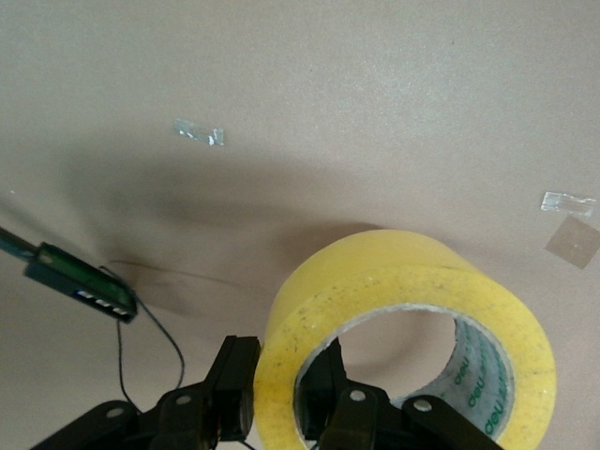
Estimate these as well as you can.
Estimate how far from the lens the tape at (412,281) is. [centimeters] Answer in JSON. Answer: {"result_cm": 11}
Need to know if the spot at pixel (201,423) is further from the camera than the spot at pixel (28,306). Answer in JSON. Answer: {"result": false}
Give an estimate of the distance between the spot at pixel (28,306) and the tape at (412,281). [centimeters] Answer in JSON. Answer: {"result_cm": 23}
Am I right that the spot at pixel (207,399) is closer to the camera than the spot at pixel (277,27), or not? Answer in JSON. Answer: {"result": true}
